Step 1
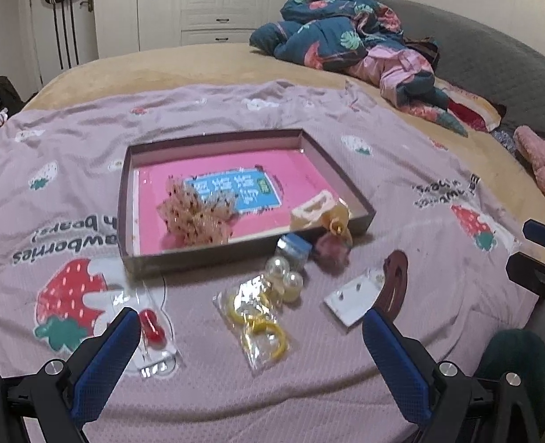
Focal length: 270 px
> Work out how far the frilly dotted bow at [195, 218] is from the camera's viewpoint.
304 mm.
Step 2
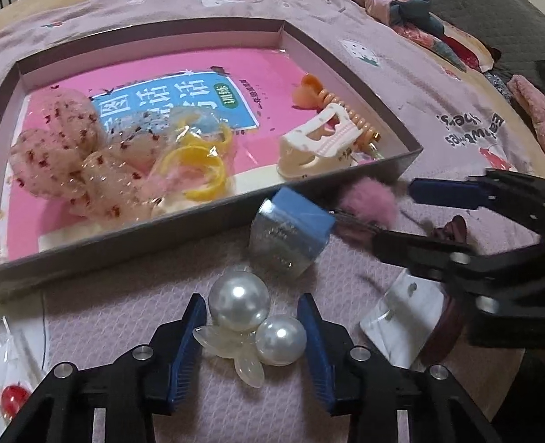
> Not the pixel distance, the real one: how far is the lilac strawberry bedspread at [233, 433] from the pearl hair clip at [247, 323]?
53 mm.
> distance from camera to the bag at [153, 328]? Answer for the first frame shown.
204 mm.
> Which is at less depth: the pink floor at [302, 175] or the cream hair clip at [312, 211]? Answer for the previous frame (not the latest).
The cream hair clip.
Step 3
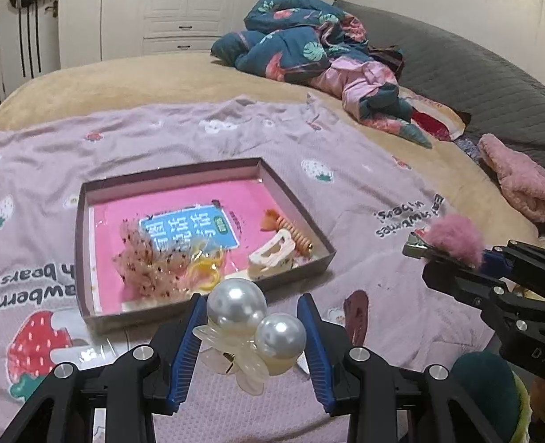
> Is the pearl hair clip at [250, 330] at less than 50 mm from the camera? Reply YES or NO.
NO.
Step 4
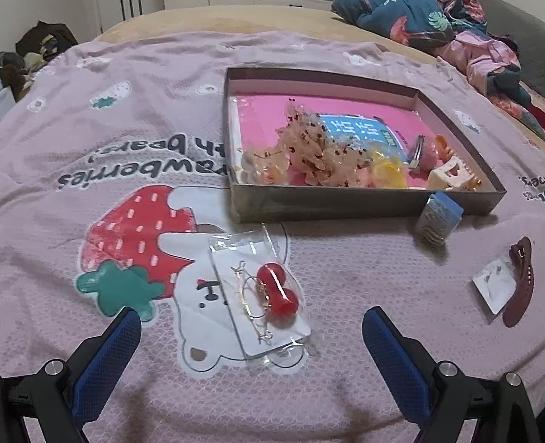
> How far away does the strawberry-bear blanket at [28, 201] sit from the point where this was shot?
186 mm.
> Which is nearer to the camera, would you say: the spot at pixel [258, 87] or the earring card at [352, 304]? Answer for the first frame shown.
The earring card at [352, 304].
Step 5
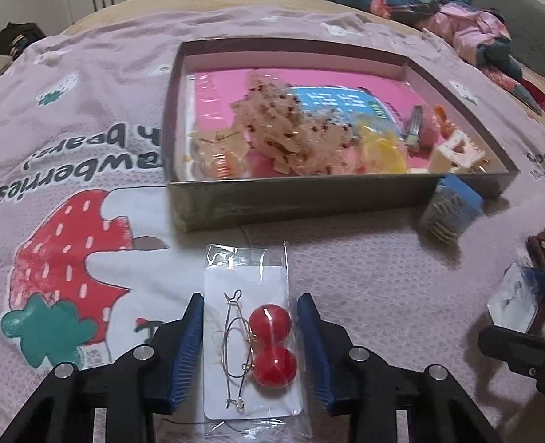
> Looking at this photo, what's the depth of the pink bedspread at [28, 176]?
156 mm.
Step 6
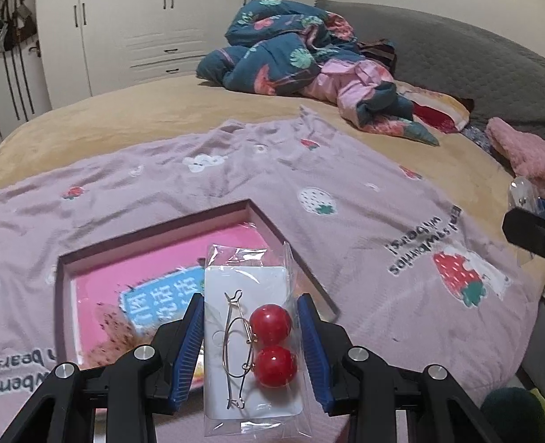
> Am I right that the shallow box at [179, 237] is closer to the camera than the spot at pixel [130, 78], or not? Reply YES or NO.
YES.
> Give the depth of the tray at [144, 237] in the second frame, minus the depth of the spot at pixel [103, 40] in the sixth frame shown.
-1529 mm.
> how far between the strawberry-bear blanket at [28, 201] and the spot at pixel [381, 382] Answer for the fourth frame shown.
328 mm.
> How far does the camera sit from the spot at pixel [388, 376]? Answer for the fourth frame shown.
83 mm.
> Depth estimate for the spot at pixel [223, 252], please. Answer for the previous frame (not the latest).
141 mm.
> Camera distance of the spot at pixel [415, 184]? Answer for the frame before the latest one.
150 mm.
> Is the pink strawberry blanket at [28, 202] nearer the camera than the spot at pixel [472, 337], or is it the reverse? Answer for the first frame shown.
The spot at pixel [472, 337].
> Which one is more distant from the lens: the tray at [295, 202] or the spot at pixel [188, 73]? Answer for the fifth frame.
The spot at pixel [188, 73].
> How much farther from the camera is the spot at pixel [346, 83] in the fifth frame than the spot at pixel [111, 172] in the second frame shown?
162 mm.
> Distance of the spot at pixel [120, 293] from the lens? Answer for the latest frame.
302 mm.
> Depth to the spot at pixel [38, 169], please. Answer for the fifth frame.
160 mm.
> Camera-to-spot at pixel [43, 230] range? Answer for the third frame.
282 mm.
